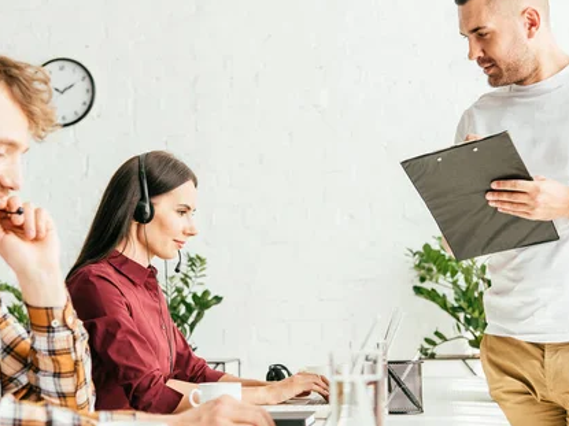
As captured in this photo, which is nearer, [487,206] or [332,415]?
[332,415]

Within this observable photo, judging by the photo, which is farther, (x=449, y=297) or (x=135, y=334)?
(x=449, y=297)

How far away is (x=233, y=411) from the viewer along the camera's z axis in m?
1.13

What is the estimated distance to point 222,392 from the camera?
59.6 inches

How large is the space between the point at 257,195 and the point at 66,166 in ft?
2.84

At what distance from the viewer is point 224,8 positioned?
155 inches

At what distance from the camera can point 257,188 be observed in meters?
3.86

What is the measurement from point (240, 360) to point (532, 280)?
2033 mm

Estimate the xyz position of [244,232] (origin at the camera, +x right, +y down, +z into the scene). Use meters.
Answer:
(-0.17, 0.08, 3.85)

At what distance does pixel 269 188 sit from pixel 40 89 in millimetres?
2448

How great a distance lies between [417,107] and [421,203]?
15.3 inches

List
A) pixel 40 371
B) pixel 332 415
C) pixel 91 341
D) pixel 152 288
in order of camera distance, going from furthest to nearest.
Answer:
pixel 152 288, pixel 91 341, pixel 40 371, pixel 332 415

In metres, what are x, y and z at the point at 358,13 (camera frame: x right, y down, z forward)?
(0.30, -0.82, 3.83)

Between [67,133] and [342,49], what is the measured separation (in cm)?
124

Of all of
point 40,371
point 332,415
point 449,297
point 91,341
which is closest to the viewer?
point 332,415

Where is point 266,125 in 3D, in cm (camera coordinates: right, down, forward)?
(-7, -36, 386)

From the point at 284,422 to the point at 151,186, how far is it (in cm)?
93

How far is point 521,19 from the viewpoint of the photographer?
2.07 m

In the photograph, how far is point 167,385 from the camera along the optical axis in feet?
6.36

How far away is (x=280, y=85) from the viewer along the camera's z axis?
12.7 feet

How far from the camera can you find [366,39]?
3819 millimetres

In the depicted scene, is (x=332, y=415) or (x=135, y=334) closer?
(x=332, y=415)

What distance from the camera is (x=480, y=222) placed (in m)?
2.00
